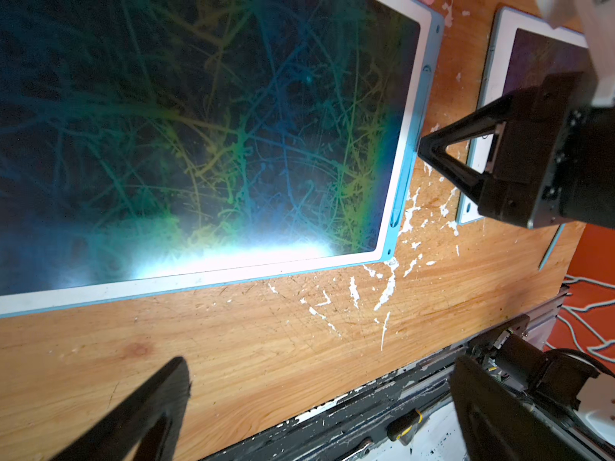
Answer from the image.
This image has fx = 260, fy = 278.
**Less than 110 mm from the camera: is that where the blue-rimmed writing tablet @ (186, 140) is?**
no

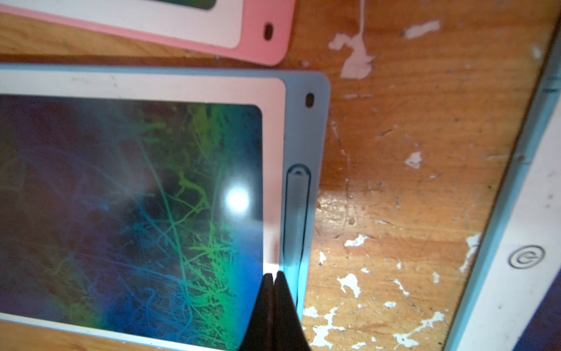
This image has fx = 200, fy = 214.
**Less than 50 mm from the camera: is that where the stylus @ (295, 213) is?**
no

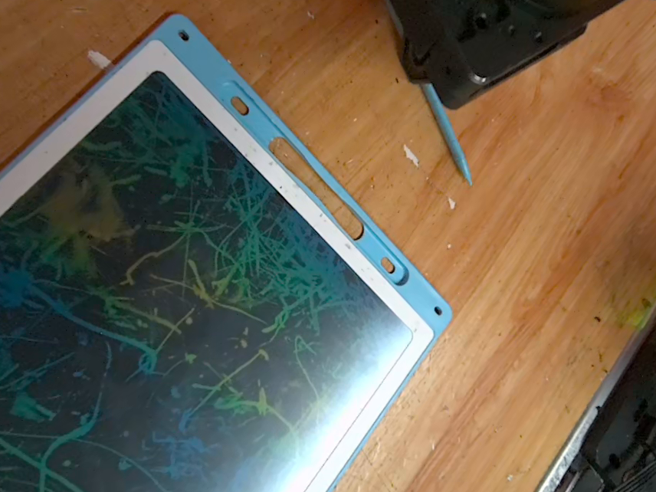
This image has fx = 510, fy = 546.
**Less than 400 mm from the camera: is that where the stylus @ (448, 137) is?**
yes

